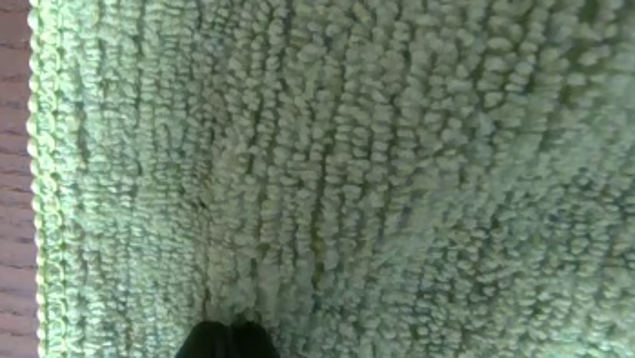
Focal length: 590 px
camera depth of the spot at pixel (292, 326)	4 inches
camera depth of the spot at pixel (239, 277)	3 inches
camera depth of the spot at pixel (543, 208)	3 inches
